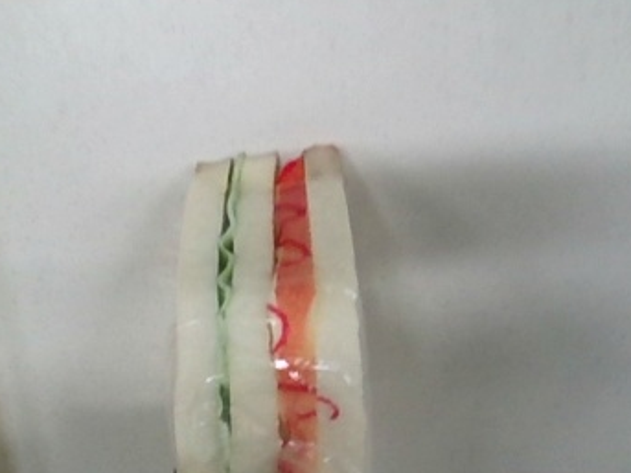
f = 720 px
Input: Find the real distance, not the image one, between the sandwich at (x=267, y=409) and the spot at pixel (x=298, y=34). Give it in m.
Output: 0.122
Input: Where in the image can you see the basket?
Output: no basket in this image
